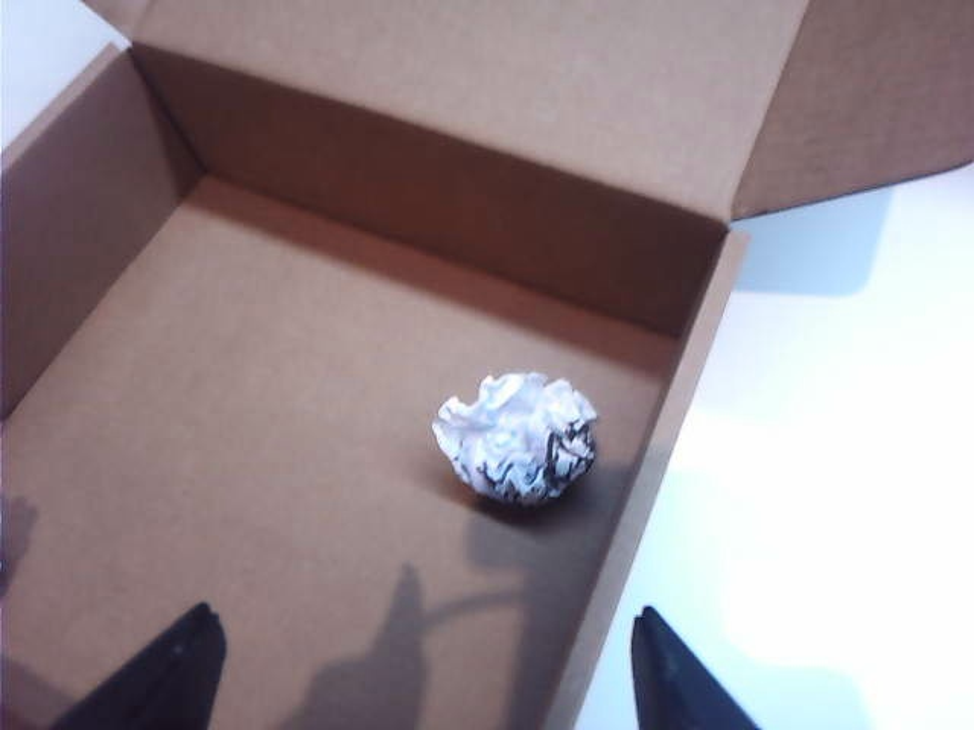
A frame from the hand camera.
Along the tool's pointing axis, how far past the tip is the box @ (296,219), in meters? Roughly 0.185 meters ahead of the tips.
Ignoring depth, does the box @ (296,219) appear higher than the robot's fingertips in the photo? Yes.
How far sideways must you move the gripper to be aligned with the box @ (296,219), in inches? 2.7 inches left, approximately.
